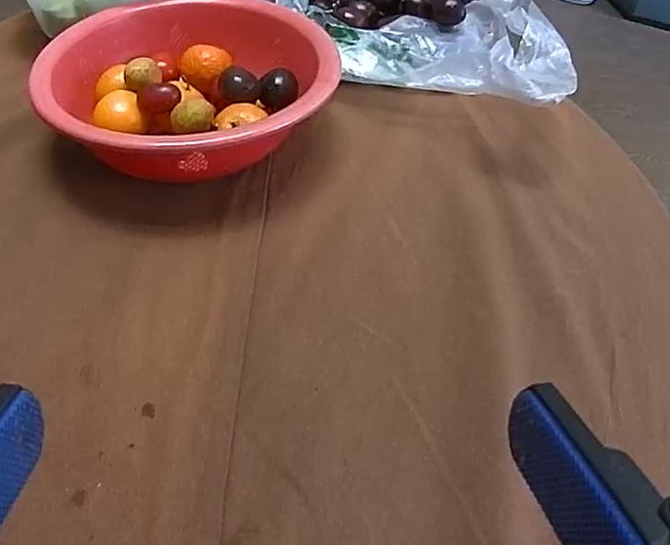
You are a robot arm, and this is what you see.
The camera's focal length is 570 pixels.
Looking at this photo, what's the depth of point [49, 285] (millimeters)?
272 mm.

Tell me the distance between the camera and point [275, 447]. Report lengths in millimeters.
235 mm.

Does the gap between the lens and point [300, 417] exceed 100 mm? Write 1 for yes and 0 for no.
1

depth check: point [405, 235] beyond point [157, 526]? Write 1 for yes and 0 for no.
1

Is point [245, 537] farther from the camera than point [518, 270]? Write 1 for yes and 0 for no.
0

